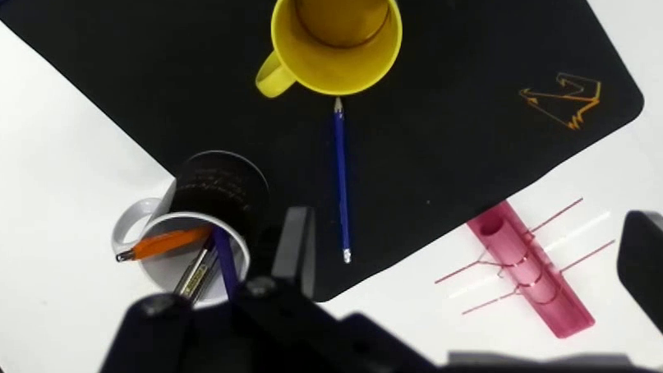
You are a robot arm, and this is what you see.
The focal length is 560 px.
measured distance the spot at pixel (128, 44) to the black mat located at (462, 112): 28.0 cm
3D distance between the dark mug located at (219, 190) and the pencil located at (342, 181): 11.0 cm
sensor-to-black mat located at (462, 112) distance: 46.9 cm
